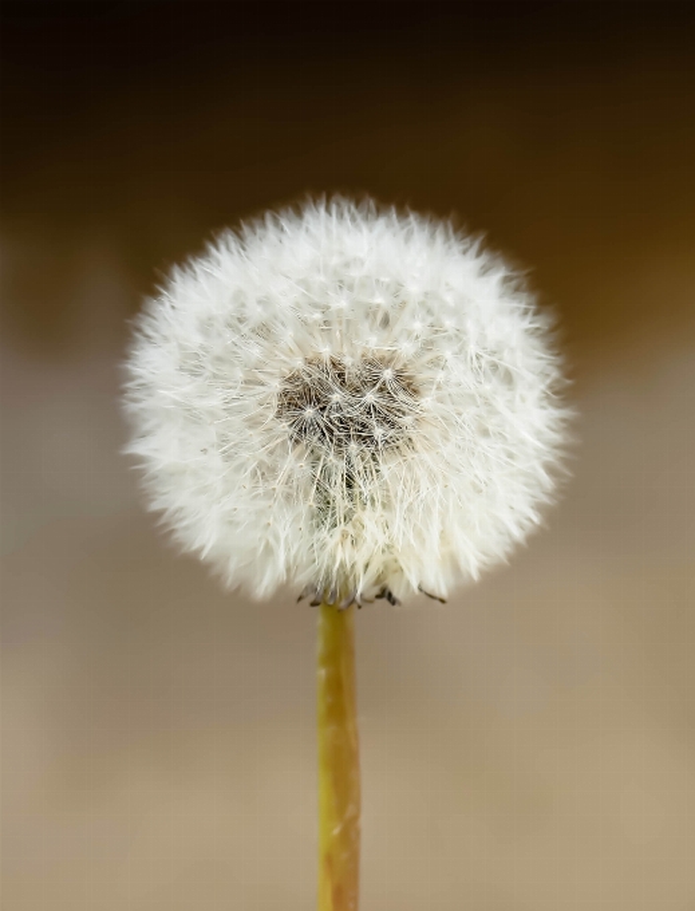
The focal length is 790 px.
Of the point at (455,319) and the point at (646,779), the more remote from the camera is the point at (646,779).
Between the point at (267,521) and the point at (545,773), the greater distance from the camera belongs to the point at (545,773).
The distance from the camera to the dark center of seed head is 7.8 centimeters.
